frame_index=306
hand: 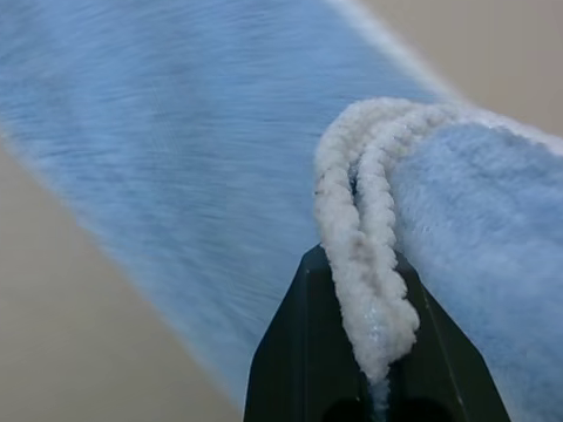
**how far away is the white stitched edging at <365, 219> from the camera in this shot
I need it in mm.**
80

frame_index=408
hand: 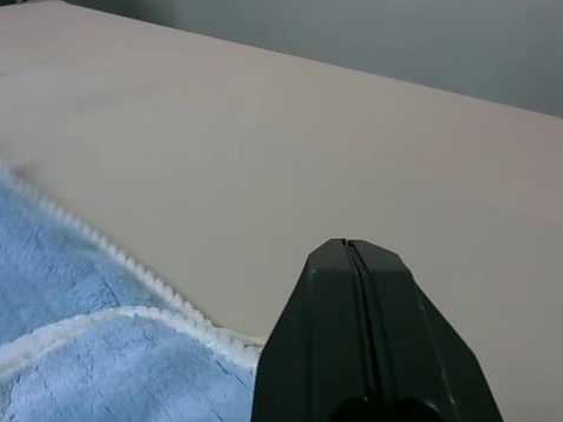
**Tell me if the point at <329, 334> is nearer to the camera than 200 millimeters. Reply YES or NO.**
YES

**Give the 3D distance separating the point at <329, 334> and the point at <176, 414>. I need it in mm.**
91

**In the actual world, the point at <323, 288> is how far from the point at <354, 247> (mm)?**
16

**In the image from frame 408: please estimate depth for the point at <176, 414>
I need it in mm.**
136

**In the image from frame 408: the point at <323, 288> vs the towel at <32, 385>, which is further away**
towel at <32, 385>

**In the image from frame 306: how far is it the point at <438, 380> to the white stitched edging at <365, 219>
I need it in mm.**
30

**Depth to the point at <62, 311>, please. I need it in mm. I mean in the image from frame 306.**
109

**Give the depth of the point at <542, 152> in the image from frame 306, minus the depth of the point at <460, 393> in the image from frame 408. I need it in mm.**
40

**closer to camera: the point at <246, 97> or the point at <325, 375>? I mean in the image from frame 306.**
point at <325, 375>

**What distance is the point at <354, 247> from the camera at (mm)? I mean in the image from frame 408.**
85

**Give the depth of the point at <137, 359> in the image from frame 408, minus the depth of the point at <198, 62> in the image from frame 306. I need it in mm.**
25

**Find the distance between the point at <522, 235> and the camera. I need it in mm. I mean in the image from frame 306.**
95

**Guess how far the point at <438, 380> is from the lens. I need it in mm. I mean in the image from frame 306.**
59

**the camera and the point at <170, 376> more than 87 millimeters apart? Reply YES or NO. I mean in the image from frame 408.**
YES

